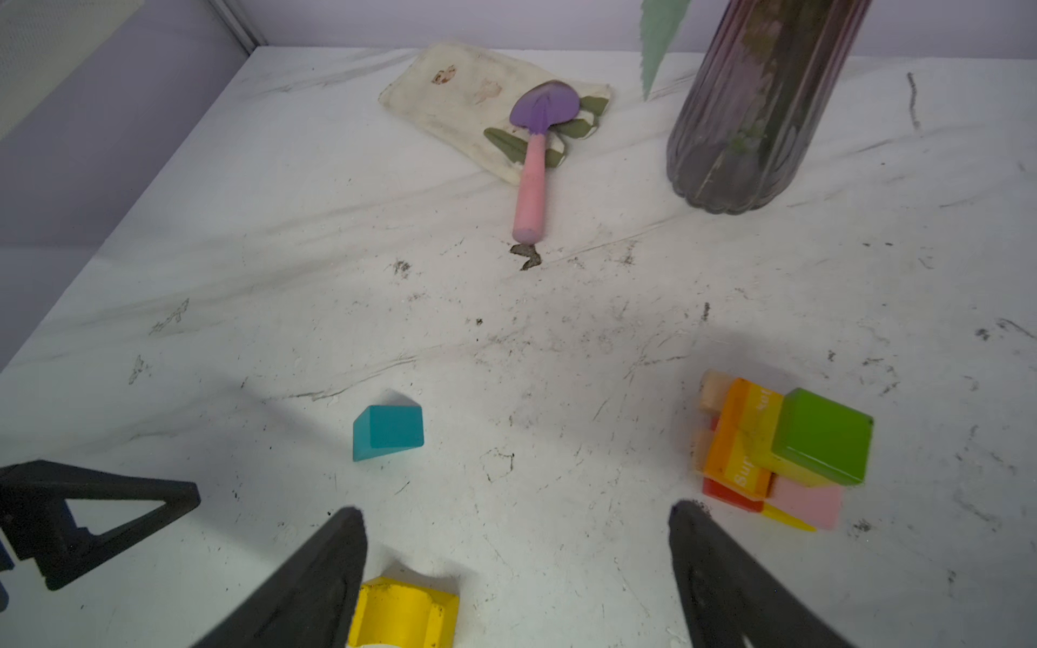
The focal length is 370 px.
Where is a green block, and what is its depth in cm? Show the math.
Location: (822, 435)
Edge pixels: (811, 470), (838, 403)
Span in the image = sqrt((838 - 811)^2 + (470 - 403)^2) = 72 px
Physical span ≈ 3.1 cm
Distance from the camera = focal length * physical span / span in the image = 370 * 3.1 / 72 = 15.9 cm
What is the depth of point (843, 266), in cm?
28.1
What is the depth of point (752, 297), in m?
0.28
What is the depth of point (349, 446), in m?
0.29
